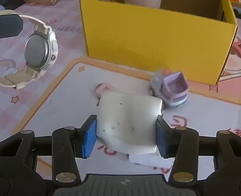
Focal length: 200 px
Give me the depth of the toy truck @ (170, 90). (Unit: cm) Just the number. 25.6
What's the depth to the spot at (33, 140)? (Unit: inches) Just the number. 3.3
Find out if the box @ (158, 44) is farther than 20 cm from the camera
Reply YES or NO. YES
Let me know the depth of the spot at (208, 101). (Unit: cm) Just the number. 28.8
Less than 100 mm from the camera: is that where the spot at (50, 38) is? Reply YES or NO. NO
